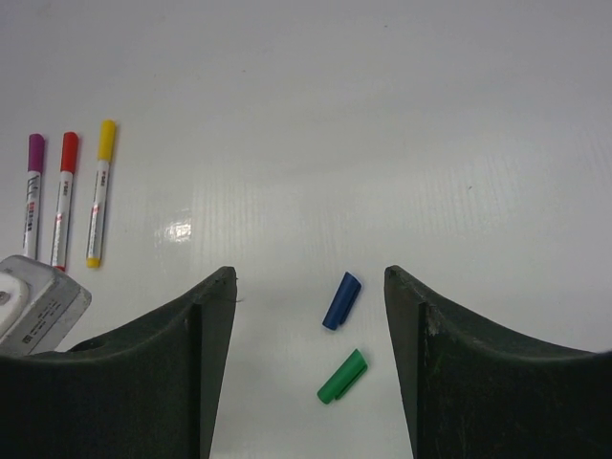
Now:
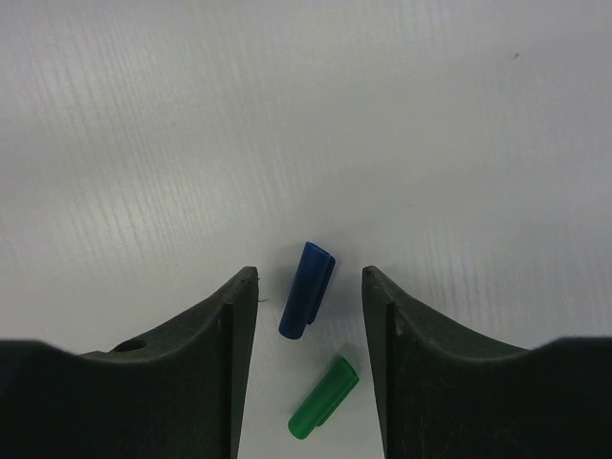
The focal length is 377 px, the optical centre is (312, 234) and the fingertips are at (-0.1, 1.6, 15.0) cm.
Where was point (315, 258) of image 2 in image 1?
[349, 282]
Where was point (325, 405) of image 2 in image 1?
[343, 378]
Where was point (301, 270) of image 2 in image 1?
[340, 289]
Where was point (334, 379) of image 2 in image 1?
[351, 361]
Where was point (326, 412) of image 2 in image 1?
[343, 387]
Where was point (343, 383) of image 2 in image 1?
[355, 368]
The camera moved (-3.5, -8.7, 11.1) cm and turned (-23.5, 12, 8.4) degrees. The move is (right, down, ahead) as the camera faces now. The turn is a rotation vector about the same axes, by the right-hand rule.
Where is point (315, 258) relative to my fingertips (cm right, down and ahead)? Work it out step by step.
In image 1: (349, 282)
Lens distortion: small
Without the rotation = (349, 282) rotated by (23.5, -12, -8.4) degrees = (264, 124)
Disparity in y = 124 - 258 = -134 px
Pixels from centre = 124 - 234 = -110 px
Depth = (focal length * move down - pixels from centre * move ahead) / disparity = (377 * (-8.7) - (-110) * 11.1) / (-134) = (-3279.9 - (-1221)) / (-134) = -2058.9 / (-134) = 15.4 cm
Right of the camera = (x - centre x) * depth / focal length = (315 - 312) * 15.4 / 377 = 0.1 cm
Down from the camera = (y - centre y) * depth / focal length = (258 - 234) * 15.4 / 377 = 1.0 cm
Offset = (right, down, depth) - fingertips = (0.1, 1.0, 15.4) - (-0.1, 1.6, 15.0) = (0.2, -0.6, 0.4) cm
Between the fingers? maybe
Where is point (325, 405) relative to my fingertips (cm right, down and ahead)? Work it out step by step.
In image 1: (343, 378)
Lens distortion: small
Without the rotation = (343, 378) rotated by (23.5, -12, -8.4) degrees = (272, 217)
Disparity in y = 217 - 405 = -188 px
Pixels from centre = 217 - 234 = -17 px
Depth = (focal length * move down - pixels from centre * move ahead) / disparity = (377 * (-8.7) - (-17) * 11.1) / (-188) = (-3279.9 - (-188.7)) / (-188) = -3091.2 / (-188) = 16.4 cm
Right of the camera = (x - centre x) * depth / focal length = (325 - 312) * 16.4 / 377 = 0.6 cm
Down from the camera = (y - centre y) * depth / focal length = (405 - 234) * 16.4 / 377 = 7.4 cm
Offset = (right, down, depth) - fingertips = (0.6, 7.4, 16.4) - (-0.1, 1.6, 15.0) = (0.7, 5.8, 1.4) cm
Between the fingers? no
